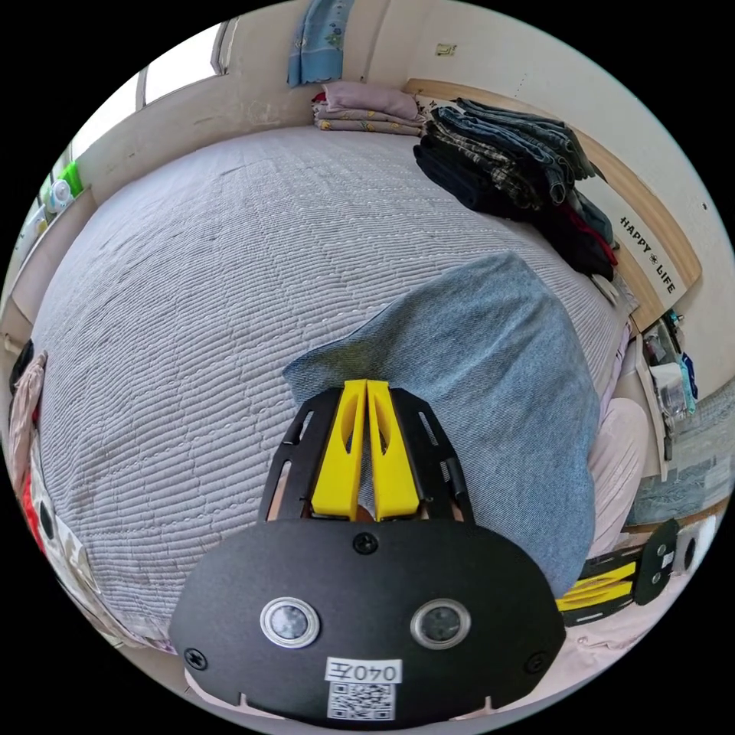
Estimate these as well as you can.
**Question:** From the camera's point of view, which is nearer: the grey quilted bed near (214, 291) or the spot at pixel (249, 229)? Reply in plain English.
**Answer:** The grey quilted bed near (214, 291) is nearer the lens.

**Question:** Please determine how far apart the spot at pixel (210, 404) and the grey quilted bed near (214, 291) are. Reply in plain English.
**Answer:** About 153 mm.

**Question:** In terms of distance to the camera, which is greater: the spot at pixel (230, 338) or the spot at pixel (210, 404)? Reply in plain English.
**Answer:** Farther: the spot at pixel (230, 338)

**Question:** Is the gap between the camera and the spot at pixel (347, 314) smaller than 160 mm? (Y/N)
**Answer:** N.

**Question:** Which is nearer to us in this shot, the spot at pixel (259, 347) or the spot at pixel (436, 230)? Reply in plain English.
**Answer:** Going with the spot at pixel (259, 347).

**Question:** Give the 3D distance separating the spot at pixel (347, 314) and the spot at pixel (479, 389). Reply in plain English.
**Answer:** Around 153 mm, point to point.

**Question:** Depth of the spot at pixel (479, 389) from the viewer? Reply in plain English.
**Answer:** The camera is 172 mm from the spot at pixel (479, 389).

